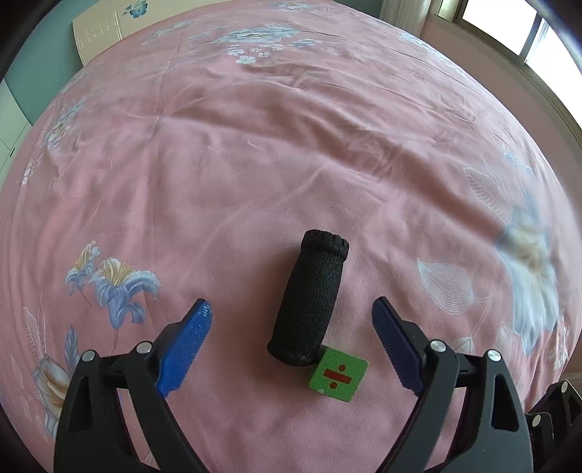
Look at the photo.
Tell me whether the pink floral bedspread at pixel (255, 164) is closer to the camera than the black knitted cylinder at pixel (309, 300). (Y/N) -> N.
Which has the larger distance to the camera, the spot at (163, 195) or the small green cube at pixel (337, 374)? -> The spot at (163, 195) is further.
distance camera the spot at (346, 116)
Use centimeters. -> About 21.7 cm from the camera.
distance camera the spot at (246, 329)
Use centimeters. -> Close to 14.1 cm.
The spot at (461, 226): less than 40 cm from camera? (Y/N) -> Y.
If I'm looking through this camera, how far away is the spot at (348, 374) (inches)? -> Estimated at 4.5 in.
